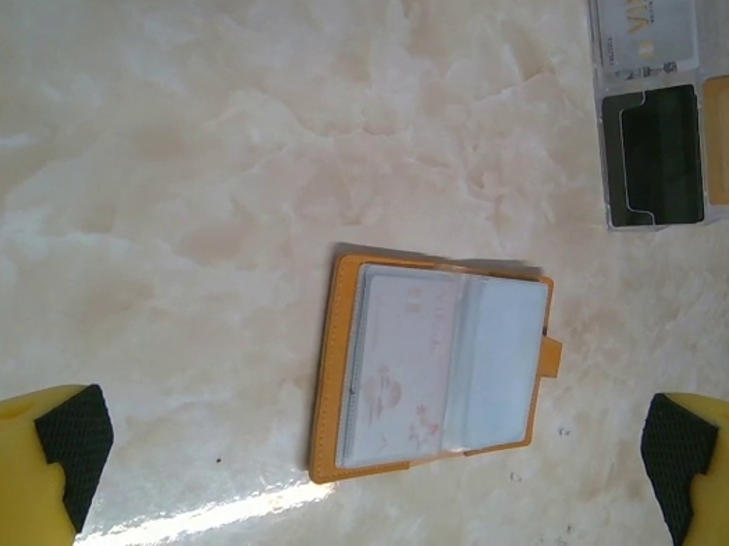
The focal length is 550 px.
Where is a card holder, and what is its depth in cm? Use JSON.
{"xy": [438, 350], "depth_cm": 27.7}
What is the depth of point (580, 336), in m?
0.37
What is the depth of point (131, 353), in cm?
20.2
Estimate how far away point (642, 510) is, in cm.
42.9
